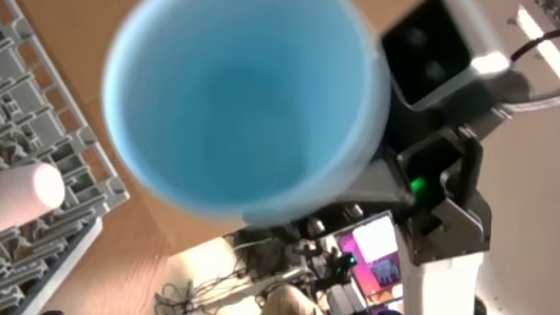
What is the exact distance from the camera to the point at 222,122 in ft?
0.580

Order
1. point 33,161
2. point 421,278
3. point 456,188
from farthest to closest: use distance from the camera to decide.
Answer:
1. point 33,161
2. point 421,278
3. point 456,188

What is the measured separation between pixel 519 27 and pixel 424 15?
3.470 m

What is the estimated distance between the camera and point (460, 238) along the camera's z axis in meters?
0.342

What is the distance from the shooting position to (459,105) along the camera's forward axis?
22.3 cm

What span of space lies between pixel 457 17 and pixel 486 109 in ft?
0.142

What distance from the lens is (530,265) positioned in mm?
3685

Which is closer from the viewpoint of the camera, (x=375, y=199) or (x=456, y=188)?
(x=375, y=199)

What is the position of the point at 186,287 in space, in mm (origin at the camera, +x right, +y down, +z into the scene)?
(-653, 902, 3160)

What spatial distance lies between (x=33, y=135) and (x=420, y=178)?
609 millimetres

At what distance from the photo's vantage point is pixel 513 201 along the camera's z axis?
3.523 metres

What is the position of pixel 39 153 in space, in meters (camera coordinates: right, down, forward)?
(-0.376, -0.006, 0.686)

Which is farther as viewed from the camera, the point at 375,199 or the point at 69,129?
the point at 69,129

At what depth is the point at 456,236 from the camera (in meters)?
0.341

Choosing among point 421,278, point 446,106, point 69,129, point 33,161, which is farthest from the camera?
point 69,129

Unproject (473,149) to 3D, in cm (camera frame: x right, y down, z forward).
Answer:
(12.6, -0.5, 32.5)

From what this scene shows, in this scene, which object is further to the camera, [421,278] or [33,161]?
[33,161]

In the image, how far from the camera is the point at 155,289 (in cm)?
92.0

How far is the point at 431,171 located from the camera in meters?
0.333

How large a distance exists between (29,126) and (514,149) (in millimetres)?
3358

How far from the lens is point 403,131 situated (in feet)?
0.796

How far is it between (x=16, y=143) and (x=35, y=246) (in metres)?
0.161

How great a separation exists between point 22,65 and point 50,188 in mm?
275
